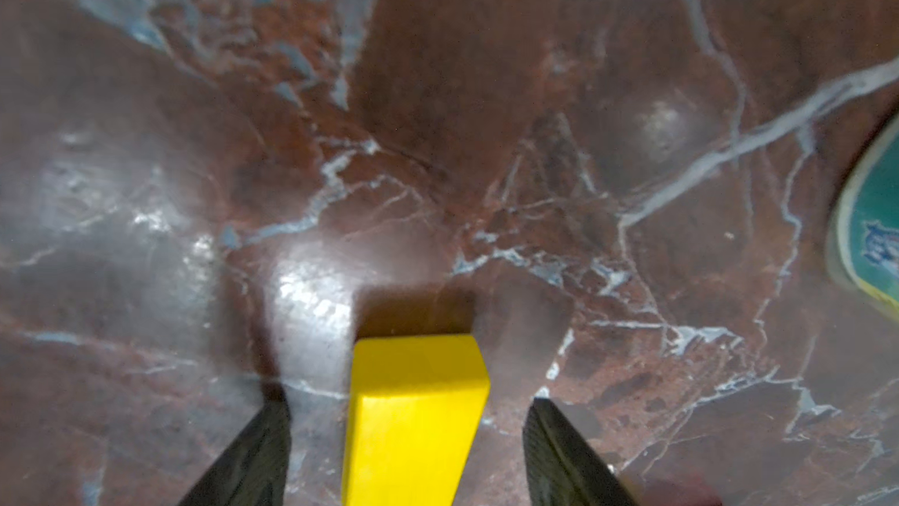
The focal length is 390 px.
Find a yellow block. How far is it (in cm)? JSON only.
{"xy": [419, 379], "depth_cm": 8.2}
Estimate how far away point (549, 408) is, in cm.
8.9
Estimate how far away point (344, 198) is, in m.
0.073
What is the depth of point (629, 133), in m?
0.077
